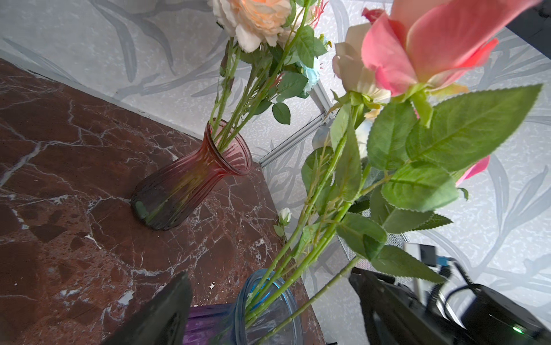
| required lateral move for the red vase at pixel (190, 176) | left |
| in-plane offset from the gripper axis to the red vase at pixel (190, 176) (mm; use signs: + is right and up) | [-136, -60] |
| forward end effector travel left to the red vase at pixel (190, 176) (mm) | 214 |
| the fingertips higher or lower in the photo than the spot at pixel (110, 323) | higher |
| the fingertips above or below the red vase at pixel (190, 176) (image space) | below |
